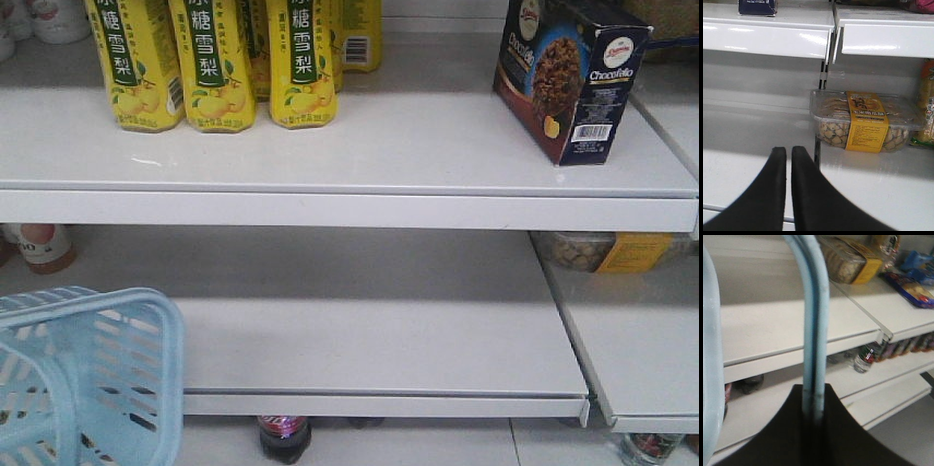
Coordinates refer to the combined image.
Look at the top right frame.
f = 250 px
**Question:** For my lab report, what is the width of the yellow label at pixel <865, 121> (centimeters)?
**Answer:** My estimate is 7.3 cm.

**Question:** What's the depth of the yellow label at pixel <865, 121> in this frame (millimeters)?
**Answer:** Roughly 500 mm.

